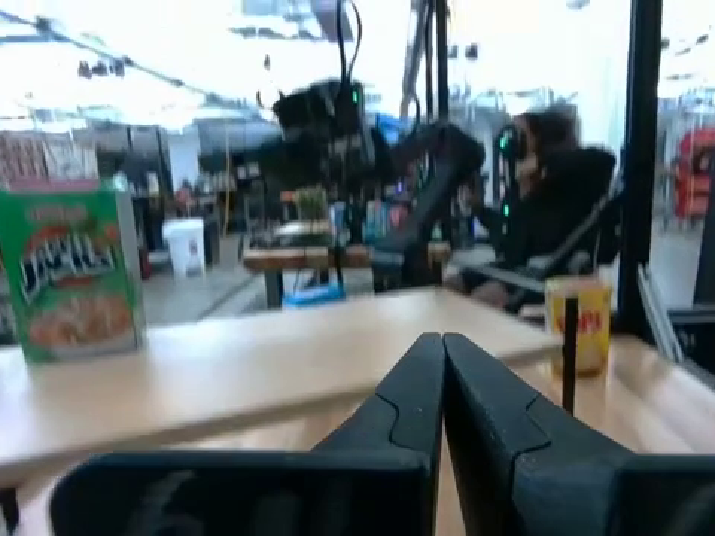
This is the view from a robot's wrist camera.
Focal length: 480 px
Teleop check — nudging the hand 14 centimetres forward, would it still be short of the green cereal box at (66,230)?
Yes.
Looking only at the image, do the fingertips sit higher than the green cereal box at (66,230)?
No.
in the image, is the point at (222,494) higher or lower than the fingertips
Lower.
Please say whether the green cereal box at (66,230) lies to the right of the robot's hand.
No.
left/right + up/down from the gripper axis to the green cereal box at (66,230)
24.5 centimetres left and 3.1 centimetres down.
